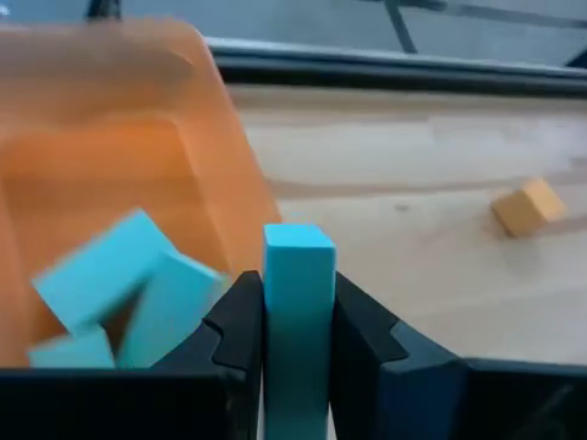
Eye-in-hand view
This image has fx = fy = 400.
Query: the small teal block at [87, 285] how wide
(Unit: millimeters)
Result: 32 mm
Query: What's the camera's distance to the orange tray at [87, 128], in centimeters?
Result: 24.6 cm
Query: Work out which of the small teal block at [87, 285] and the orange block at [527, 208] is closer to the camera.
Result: The small teal block
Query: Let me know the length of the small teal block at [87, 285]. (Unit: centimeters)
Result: 6.0 cm
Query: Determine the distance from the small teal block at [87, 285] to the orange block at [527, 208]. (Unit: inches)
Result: 11.9 in
